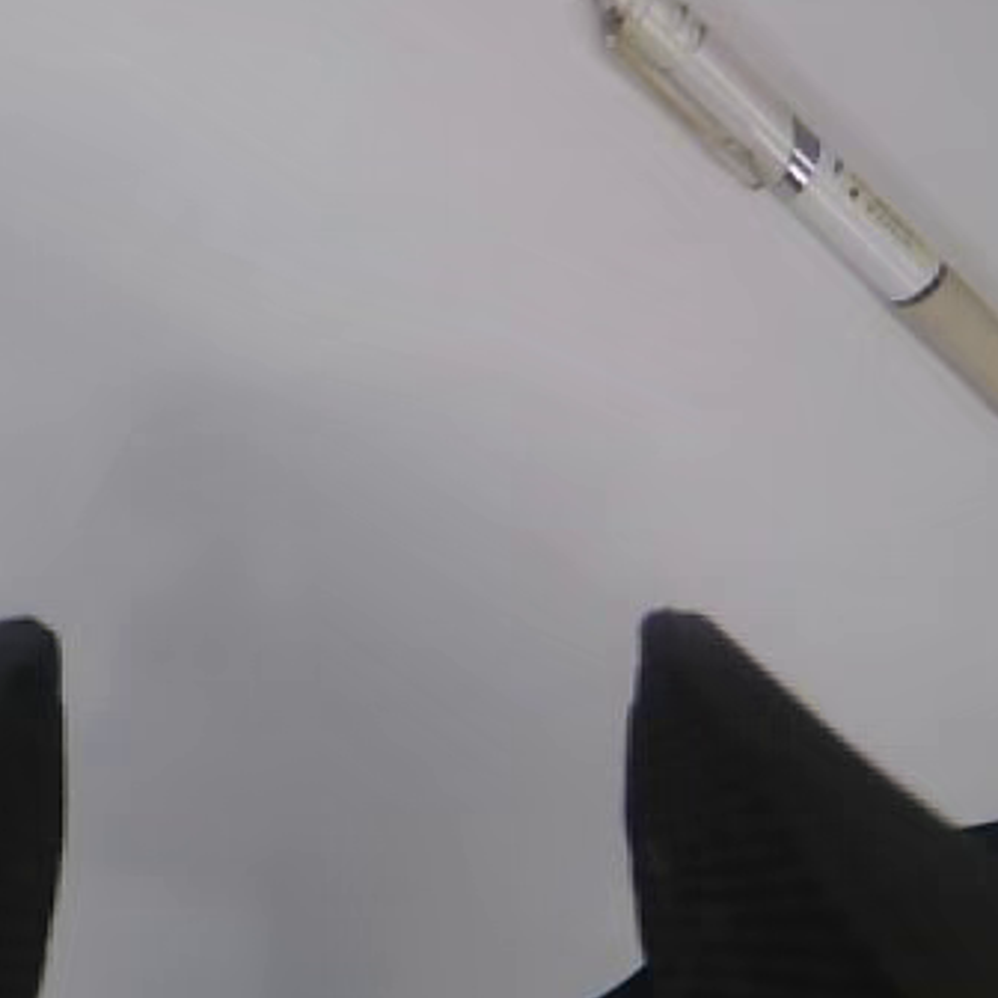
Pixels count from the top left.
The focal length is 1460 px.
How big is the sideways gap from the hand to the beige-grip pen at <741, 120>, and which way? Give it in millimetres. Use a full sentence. For the fingers to line up with the beige-grip pen at <741, 120>, the hand should shift 73 millimetres to the right.
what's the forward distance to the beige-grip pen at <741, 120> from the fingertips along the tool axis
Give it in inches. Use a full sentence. Projected onto the approach axis, the distance from the fingertips to the beige-grip pen at <741, 120> comes to 6 inches.
